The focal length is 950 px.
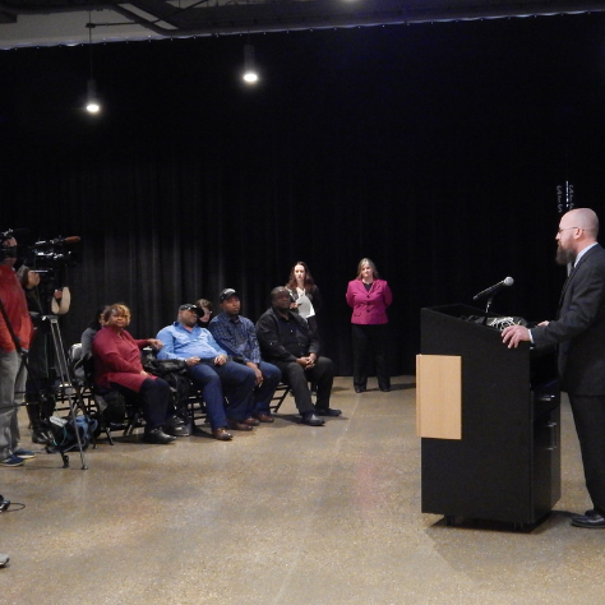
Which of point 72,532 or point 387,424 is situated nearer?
point 72,532

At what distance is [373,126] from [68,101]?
362 centimetres

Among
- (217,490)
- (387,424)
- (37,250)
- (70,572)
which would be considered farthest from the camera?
(387,424)

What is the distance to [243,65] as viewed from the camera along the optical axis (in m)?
11.0

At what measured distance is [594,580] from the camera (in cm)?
365

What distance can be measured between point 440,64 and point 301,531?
7.47 metres

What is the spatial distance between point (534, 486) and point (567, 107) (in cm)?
723

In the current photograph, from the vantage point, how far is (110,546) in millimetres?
4216

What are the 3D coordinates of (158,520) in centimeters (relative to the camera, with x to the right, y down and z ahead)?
(-71, 108, 467)

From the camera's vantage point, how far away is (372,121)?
10.9 metres

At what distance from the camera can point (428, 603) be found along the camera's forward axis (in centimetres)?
344

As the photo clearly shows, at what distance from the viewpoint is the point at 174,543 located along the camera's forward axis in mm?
4258

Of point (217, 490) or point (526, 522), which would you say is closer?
point (526, 522)

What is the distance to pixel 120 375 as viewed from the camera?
691 centimetres

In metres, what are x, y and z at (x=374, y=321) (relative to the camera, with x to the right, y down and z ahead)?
(0.75, 0.19, 9.84)

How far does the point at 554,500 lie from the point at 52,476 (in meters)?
2.97

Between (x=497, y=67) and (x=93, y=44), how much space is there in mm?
4646

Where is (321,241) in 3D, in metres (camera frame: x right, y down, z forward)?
(0.21, -0.70, 11.04)

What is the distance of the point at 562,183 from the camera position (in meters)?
10.6

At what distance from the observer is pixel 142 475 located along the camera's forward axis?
18.9 ft

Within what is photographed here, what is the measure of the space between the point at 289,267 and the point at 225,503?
6.28 m

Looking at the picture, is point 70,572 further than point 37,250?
No

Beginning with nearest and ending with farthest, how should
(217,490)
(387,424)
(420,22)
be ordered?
(217,490)
(387,424)
(420,22)
